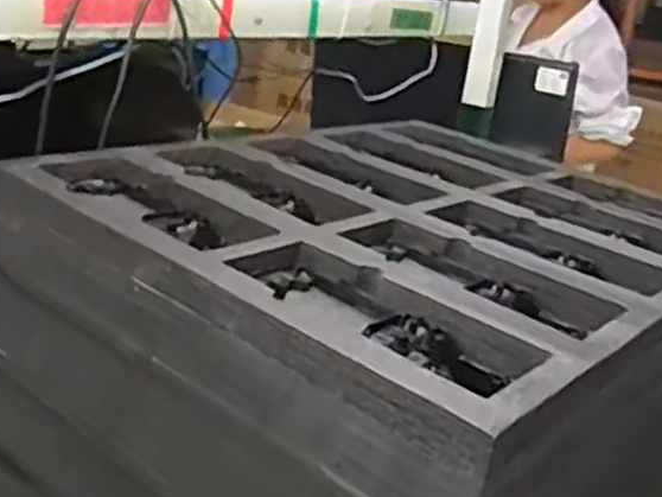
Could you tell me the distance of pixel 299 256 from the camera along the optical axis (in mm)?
597

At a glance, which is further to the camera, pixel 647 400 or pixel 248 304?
pixel 647 400

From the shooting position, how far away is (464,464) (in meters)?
0.412

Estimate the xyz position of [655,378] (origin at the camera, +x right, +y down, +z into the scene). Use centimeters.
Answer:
(21.7, 8.6, 60.0)

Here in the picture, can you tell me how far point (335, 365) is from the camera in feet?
1.498

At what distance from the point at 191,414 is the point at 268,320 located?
0.102 m

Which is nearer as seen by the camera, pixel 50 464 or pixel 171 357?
pixel 171 357

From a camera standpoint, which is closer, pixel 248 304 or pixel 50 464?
pixel 248 304

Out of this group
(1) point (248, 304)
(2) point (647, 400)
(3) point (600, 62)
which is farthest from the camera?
(3) point (600, 62)

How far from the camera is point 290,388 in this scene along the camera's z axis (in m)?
0.479

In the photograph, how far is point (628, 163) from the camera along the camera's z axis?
2.724m

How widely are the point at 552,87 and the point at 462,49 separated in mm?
197

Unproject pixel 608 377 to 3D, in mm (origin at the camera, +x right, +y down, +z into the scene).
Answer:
(161, 74, 520)

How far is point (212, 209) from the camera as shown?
2.122 feet

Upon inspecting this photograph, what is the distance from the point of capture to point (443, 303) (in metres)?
0.547

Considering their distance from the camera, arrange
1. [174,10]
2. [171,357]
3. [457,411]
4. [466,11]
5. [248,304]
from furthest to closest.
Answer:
[466,11] → [174,10] → [171,357] → [248,304] → [457,411]

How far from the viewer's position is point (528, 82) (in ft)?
4.854

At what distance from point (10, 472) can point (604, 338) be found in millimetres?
457

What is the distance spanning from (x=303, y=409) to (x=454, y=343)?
0.106m

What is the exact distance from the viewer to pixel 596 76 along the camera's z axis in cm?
188.9

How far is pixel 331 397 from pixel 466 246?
0.755 feet

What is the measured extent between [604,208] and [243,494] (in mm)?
486

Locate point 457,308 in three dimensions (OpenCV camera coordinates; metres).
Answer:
(0.078, 0.037, 0.543)
